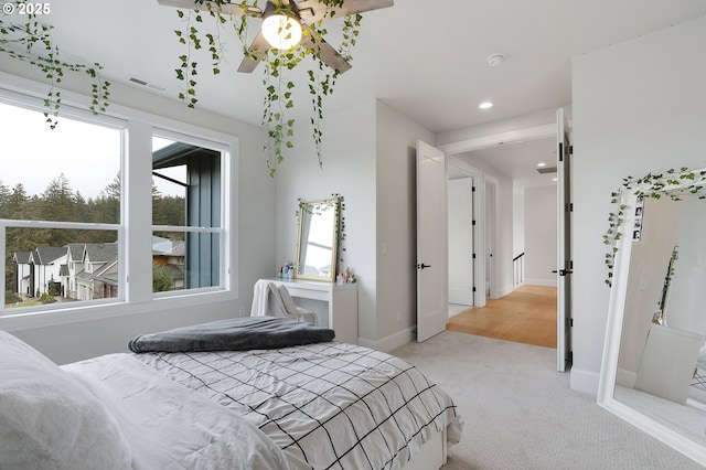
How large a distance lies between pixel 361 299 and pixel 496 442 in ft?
6.25

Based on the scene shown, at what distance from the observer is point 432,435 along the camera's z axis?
1.68 metres

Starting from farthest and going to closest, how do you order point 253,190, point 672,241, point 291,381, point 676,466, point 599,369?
point 253,190 → point 599,369 → point 672,241 → point 676,466 → point 291,381

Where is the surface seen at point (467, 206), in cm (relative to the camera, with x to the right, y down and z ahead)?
(216, -53, 627)

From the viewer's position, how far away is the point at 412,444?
145 centimetres

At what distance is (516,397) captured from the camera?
2.60 meters

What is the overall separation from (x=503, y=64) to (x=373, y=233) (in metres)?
1.95

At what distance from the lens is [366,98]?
3.56m

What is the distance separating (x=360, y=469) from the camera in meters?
1.17

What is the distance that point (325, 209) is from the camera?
400 cm

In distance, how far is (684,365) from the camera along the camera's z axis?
2.08 meters

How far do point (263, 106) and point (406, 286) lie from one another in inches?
105

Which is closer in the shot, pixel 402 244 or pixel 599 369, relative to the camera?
pixel 599 369

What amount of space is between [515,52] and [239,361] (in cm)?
302

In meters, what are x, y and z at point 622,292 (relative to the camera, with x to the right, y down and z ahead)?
(1.96, 0.42, 2.41)

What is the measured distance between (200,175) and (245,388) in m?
3.24

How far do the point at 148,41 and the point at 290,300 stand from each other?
2401 millimetres

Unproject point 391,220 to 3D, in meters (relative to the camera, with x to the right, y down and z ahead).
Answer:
(0.44, -0.17, 3.82)

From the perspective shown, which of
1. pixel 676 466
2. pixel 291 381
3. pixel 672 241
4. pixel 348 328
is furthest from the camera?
pixel 348 328

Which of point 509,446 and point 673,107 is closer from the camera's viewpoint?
point 509,446

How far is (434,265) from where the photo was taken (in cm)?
427

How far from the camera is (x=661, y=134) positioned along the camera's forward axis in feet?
7.90

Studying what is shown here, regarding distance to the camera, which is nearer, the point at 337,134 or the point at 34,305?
the point at 34,305
